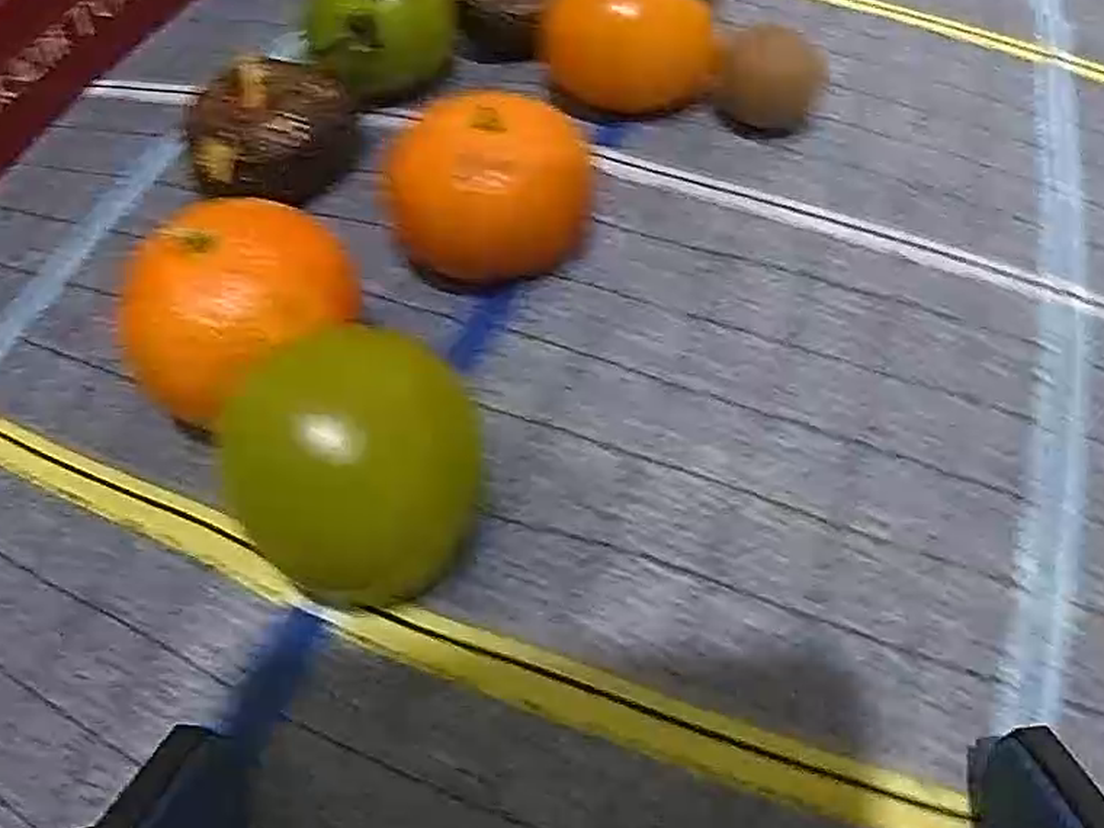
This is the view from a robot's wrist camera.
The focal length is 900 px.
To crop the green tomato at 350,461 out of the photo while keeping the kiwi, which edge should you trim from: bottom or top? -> bottom
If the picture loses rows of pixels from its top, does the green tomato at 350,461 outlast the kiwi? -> yes
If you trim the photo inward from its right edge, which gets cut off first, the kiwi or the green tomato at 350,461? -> the kiwi
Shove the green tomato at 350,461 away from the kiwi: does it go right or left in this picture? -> left
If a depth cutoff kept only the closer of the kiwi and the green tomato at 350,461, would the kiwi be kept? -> no
